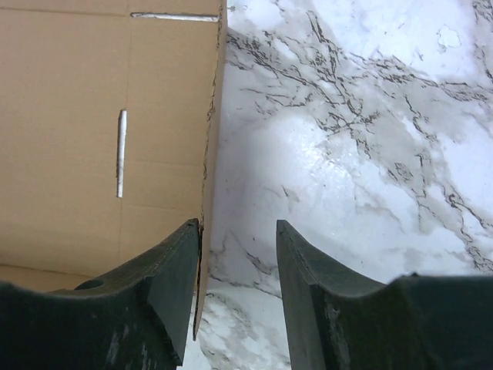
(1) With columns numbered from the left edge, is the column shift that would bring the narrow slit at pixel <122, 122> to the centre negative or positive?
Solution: positive
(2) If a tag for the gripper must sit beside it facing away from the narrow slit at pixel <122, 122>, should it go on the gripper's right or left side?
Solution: right
